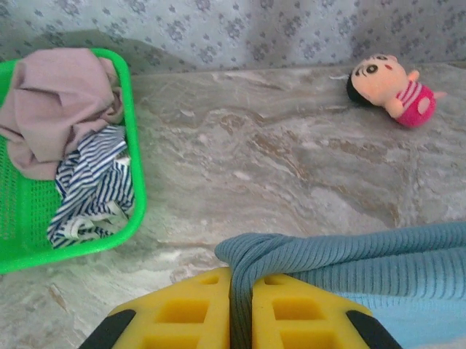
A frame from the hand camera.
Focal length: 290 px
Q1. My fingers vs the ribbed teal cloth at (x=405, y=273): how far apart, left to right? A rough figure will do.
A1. It comes to 0.05 m right.

